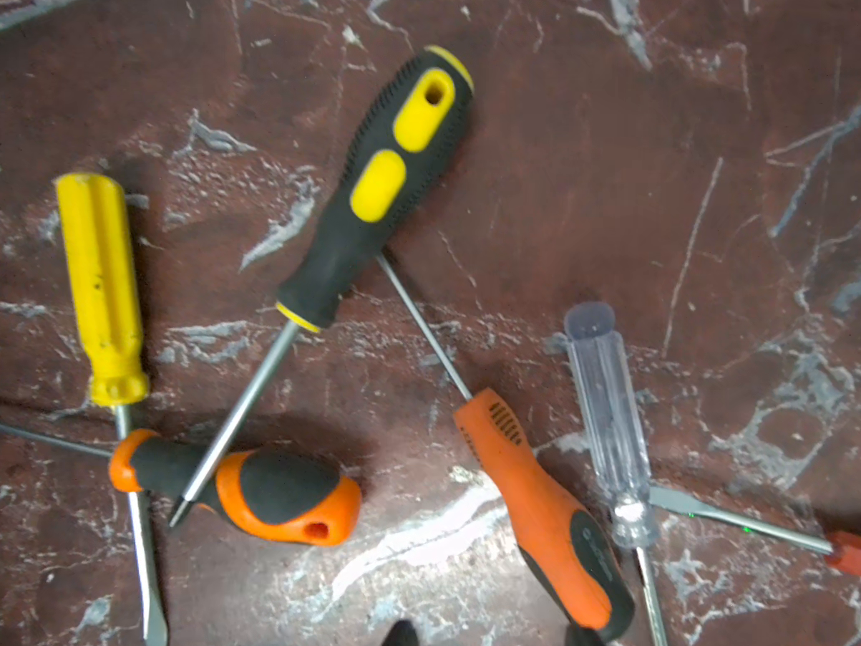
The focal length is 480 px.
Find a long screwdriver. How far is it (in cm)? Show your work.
Location: (411, 127)
Opposite edges: (175, 525), (455, 58)
Span in pixels = √((455 - 175)² + (525 - 58)²) = 545 px
Real span ≈ 15.5 cm
Distance from the camera = focal length · real span / span in pixels = 480 · 15.5 / 545 = 13.7 cm
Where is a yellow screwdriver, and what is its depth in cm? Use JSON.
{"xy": [92, 205], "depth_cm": 14.8}
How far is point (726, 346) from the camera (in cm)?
15.9
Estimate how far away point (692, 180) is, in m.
0.153
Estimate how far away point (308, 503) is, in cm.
15.0
